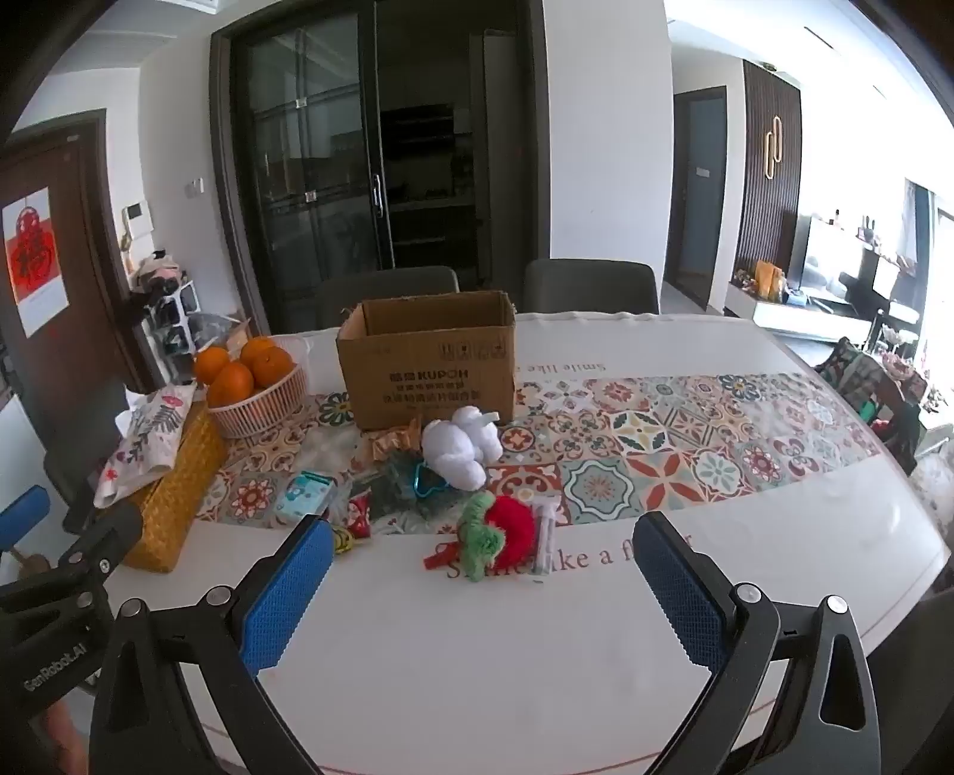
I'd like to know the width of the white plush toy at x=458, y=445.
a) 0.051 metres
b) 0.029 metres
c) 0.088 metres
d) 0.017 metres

c

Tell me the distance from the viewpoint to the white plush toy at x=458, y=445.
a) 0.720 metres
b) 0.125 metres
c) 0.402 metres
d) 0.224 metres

c

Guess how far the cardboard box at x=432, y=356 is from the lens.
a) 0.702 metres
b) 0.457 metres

b

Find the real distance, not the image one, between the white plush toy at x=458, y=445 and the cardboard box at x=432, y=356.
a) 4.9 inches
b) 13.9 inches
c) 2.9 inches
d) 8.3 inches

a

